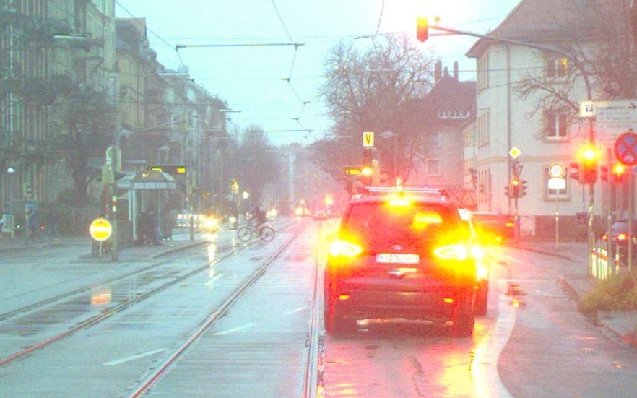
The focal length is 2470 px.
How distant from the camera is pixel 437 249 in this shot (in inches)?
1179

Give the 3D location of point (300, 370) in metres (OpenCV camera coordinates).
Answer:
(-0.17, 1.63, 23.67)

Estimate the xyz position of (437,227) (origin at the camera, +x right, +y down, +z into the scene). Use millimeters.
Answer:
(1445, 353, 30064)

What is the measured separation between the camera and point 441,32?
60.0 meters

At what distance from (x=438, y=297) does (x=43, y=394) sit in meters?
10.4

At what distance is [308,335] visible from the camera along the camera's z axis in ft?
98.3

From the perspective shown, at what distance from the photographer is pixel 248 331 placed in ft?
100

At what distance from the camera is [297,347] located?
2752cm

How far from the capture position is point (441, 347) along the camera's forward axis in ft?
90.7

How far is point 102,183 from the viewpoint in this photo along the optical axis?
72326 millimetres

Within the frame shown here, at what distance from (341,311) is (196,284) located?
4260cm

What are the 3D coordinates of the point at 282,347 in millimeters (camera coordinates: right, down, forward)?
(-402, 1631, 27455)

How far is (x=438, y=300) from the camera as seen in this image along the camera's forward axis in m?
30.0

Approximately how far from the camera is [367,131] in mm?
73373
